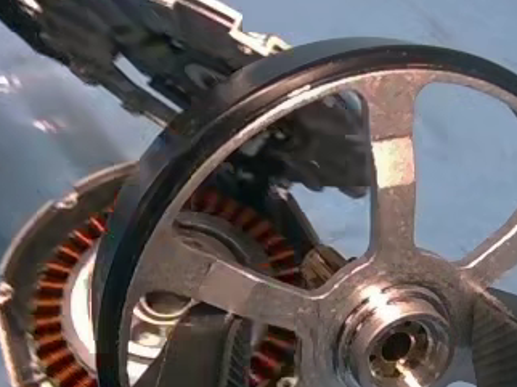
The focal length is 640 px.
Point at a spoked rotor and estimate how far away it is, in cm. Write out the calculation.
Pixel: (381, 329)
Edges: (182, 117), (467, 382)
Apparent size = √((467 - 182)² + (382 - 117)²) = 389 px
True size ≈ 5.9 cm
Depth = focal length · true size / apparent size = 640 · 5.9 / 389 = 9.7 cm
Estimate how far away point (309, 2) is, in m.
0.314
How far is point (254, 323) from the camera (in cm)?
9.9
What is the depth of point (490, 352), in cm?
8.6
